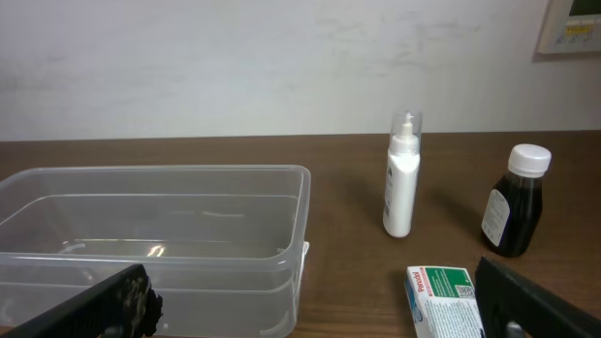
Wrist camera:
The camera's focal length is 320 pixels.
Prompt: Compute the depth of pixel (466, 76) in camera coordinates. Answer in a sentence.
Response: Pixel (466, 76) is at a depth of 56.4 centimetres.

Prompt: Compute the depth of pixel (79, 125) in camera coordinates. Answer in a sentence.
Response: Pixel (79, 125) is at a depth of 67.5 centimetres.

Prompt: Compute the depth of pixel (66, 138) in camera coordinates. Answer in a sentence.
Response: Pixel (66, 138) is at a depth of 69.3 centimetres.

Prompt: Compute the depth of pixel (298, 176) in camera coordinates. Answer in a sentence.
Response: Pixel (298, 176) is at a depth of 29.9 centimetres.

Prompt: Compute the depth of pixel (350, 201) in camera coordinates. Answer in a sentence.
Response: Pixel (350, 201) is at a depth of 41.4 centimetres.

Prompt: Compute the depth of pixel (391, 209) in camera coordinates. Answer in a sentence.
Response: Pixel (391, 209) is at a depth of 33.8 centimetres.

